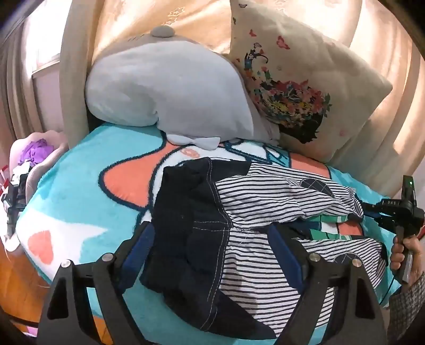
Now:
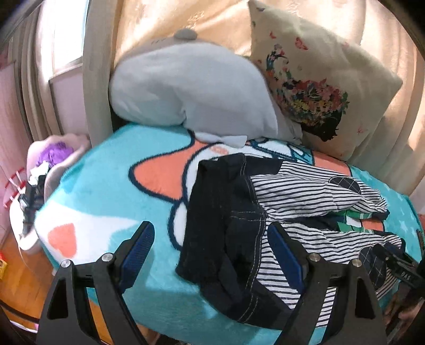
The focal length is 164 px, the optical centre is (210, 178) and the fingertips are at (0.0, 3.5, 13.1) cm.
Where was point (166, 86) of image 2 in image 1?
[140, 87]
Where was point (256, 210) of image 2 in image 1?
[220, 220]
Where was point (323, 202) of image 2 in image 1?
[293, 207]
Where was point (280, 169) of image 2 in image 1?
[247, 174]
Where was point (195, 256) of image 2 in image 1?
[158, 265]
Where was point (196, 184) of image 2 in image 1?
[161, 192]
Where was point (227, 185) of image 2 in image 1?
[191, 192]
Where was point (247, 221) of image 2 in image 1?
[209, 231]
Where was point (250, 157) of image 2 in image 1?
[217, 161]
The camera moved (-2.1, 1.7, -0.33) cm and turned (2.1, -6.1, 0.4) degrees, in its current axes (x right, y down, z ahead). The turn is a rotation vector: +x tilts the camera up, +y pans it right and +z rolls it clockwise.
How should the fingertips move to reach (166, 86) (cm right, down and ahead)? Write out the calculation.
Same point in image 1: (140, 87)
Lens distortion: too large to triangulate
Estimated depth ≈ 25.8 cm
Right of the camera ≈ -8.0 cm
Down from the camera ≈ -16.8 cm
From the fingertips = (right, down, depth) − fingertips = (-8.0, -16.8, 25.8) − (0.0, 3.5, 13.1) = (-8.0, -20.3, 12.7) cm
Between the fingers? no
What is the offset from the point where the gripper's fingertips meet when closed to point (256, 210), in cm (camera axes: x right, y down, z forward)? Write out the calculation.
Same point in image 1: (220, 220)
Lens distortion: small
Without the rotation = (220, 220) rotated by (-2.1, 6.1, -0.4) degrees = (238, 227)
Shift in x = 238 − 256 = -18 px
Pixels from centre = 238 − 210 = 28 px
Depth = (focal length × move right − pixels from centre × move ahead) / shift = (164 × (-2.1) − 28 × (-0.33)) / (-18) = (-344.4 − (-9.24)) / (-18) = -335.16 / (-18) = 18.6 cm
Right of the camera ≈ 5.4 cm
Down from the camera ≈ 3.9 cm
From the fingertips = (right, down, depth) − fingertips = (5.4, 3.9, 18.6) − (0.0, 3.5, 13.1) = (5.4, 0.4, 5.5) cm
Between the fingers? no
